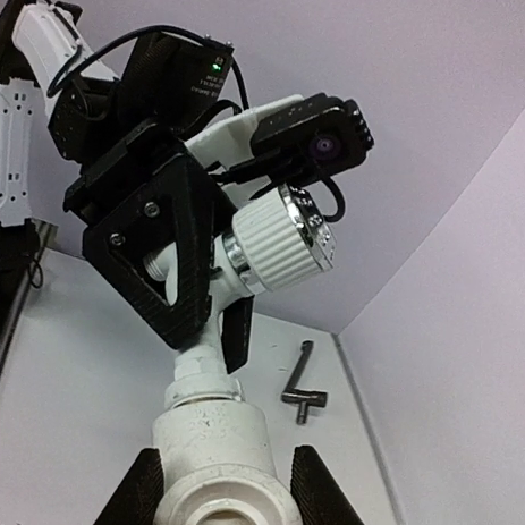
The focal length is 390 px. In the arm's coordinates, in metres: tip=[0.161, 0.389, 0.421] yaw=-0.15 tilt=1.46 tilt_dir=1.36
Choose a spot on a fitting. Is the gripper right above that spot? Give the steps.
Fitting: pixel (220, 458)
Where the gripper would land: (237, 461)
Gap right in the image ~ -0.007 m
Gap up in the image ~ -0.002 m
Image right, in the arm's axes = (cos(yaw), sin(yaw)) = (cos(-0.15), sin(-0.15)) = (0.989, -0.149)
Image up, in the arm's axes = (-sin(yaw), cos(yaw)) = (0.149, 0.989)
Move = gap right * image right + gap up * image up = -0.007 * (0.989, -0.149) + (-0.002) * (0.149, 0.989) = (-0.007, -0.001) m
New position = tip + move = (0.161, 0.389) + (-0.007, -0.001) = (0.154, 0.388) m
Distance to move = sqrt((-0.007)**2 + (-0.001)**2) = 0.007 m
Lined up (within 0.02 m)? 0.007 < 0.02, so yes
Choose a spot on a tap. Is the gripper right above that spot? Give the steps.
Tap: pixel (277, 250)
Where the gripper would land: (237, 461)
Gap right in the image ~ 0.001 m
Gap up in the image ~ 0.065 m
Image right, in the arm's axes = (cos(yaw), sin(yaw)) = (cos(-0.15), sin(-0.15)) = (0.989, -0.149)
Image up, in the arm's axes = (-sin(yaw), cos(yaw)) = (0.149, 0.989)
Move = gap right * image right + gap up * image up = 0.001 * (0.989, -0.149) + 0.065 * (0.149, 0.989) = (0.011, 0.064) m
New position = tip + move = (0.161, 0.389) + (0.011, 0.064) = (0.172, 0.453) m
Distance to move = sqrt(0.011**2 + 0.064**2) = 0.065 m
Lined up (within 0.02 m)? 0.065 >= 0.02, so no
